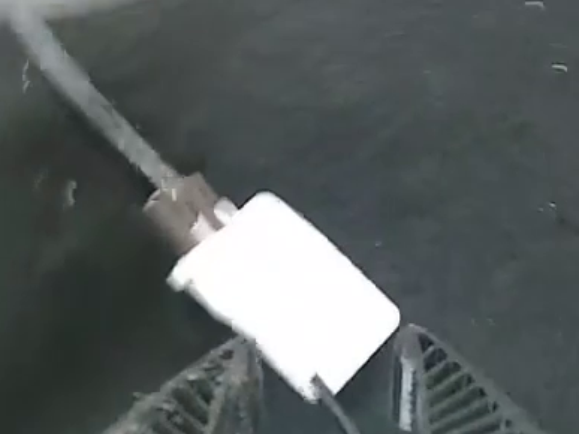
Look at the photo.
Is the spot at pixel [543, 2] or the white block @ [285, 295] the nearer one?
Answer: The white block @ [285, 295] sits closer.
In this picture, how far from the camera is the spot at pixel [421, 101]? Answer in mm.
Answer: Approximately 202 mm.
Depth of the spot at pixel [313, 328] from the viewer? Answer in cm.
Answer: It's 16.6 cm away.
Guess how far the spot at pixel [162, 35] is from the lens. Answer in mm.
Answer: 200 mm from the camera.
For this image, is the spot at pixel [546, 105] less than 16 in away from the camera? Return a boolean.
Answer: true
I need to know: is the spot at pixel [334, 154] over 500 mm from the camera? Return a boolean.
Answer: false
